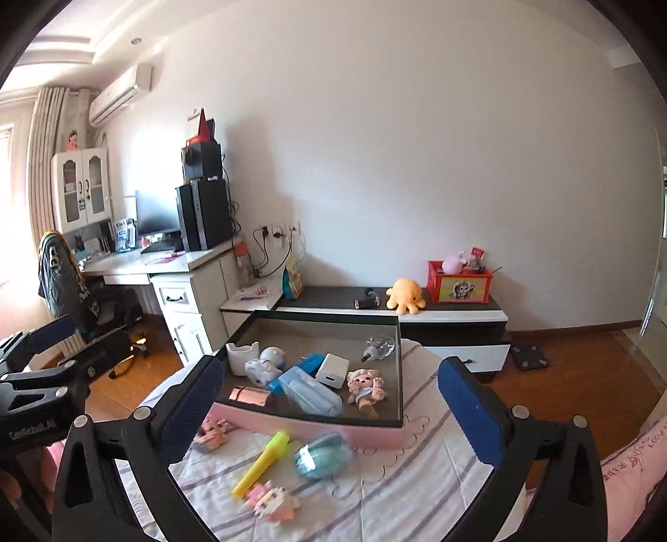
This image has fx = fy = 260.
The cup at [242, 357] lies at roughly 379 millimeters from the camera.
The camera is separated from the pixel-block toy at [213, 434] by 265 millimeters.
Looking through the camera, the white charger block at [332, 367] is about 366 millimeters away.
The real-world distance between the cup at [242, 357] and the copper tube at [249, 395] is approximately 90 millimeters.
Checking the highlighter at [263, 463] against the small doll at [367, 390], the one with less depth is the highlighter.
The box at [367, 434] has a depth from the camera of 252 millimeters.
